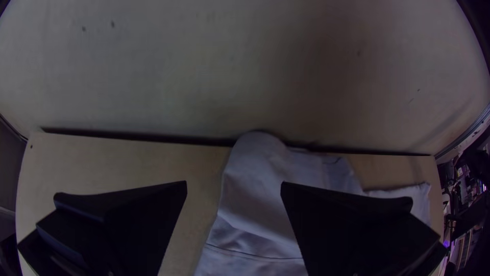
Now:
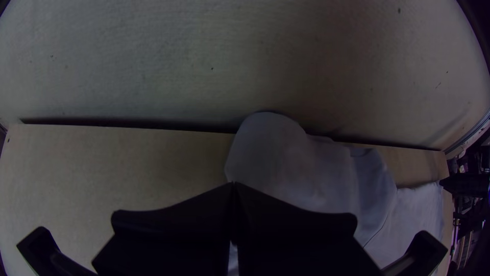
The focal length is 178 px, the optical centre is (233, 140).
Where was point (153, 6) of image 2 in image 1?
[178, 66]
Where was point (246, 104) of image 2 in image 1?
[240, 126]
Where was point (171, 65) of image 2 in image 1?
[189, 102]
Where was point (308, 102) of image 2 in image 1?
[285, 124]
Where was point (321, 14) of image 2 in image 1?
[290, 69]
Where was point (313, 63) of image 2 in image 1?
[286, 100]
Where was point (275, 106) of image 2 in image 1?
[261, 127]
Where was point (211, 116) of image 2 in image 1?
[215, 134]
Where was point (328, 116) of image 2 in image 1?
[304, 133]
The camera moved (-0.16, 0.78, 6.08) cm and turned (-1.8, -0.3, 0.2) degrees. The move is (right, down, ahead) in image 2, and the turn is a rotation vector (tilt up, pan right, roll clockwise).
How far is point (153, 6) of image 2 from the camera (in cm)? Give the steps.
In image 1: (178, 66)
Lens distortion: too large to triangulate
Estimated depth ≈ 6.7 cm
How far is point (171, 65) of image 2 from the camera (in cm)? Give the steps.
In image 1: (189, 102)
Lens distortion: too large to triangulate
Estimated depth ≈ 10.6 cm
